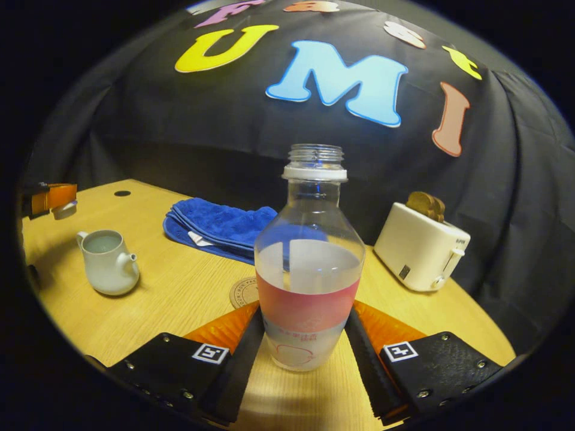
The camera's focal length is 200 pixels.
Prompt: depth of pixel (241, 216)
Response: Roughly 14.7 in.

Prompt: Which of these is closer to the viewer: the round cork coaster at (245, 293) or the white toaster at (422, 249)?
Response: The round cork coaster.

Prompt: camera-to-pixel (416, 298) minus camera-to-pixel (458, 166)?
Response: That's about -4.5 in.

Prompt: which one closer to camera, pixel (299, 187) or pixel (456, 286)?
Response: That's pixel (299, 187).

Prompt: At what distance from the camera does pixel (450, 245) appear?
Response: About 9.5 in from the camera.

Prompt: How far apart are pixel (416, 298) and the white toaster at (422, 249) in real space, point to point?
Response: Roughly 4.3 in.

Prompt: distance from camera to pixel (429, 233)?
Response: About 10.6 in.

